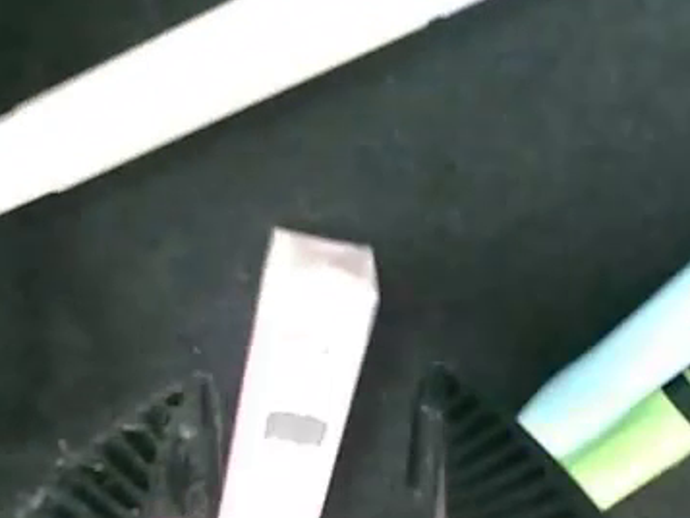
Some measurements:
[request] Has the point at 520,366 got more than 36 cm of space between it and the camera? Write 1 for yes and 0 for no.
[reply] 0
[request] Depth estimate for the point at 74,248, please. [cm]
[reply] 13.9 cm
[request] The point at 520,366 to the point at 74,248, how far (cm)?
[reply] 7.7 cm
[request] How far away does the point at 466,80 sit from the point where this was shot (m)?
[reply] 0.127 m
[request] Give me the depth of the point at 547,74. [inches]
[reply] 5.0 in
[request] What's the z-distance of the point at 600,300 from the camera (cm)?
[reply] 14.4 cm
